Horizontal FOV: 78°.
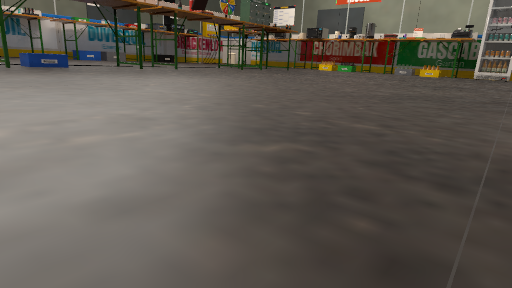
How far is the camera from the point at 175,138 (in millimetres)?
768

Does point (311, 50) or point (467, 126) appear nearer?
point (467, 126)

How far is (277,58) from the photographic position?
10.882 m

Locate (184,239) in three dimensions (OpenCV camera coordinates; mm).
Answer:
(-78, 104, 345)

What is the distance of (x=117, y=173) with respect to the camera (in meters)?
0.526

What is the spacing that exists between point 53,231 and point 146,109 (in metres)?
0.855

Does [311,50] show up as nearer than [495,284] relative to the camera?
No

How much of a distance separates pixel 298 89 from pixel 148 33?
836.1cm

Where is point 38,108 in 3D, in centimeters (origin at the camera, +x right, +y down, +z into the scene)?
(-73.7, -12.0, 107.2)

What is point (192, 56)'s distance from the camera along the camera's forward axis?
10.766m

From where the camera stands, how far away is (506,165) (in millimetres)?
678

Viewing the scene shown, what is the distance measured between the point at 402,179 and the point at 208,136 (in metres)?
0.458

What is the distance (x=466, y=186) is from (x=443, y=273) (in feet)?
0.983

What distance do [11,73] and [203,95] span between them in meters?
1.883

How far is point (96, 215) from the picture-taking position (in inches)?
15.25

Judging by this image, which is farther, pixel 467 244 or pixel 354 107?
pixel 354 107

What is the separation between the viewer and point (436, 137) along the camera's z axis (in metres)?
0.921

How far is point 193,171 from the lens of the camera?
1.811 feet

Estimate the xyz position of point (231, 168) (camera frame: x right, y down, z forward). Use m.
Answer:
(-0.045, 0.045, 0.577)

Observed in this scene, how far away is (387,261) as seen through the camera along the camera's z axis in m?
0.324

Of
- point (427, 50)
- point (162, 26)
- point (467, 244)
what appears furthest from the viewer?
point (162, 26)

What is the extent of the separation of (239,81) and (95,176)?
2423 mm

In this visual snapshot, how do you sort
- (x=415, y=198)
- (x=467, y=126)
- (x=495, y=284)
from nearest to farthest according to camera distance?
(x=495, y=284)
(x=415, y=198)
(x=467, y=126)
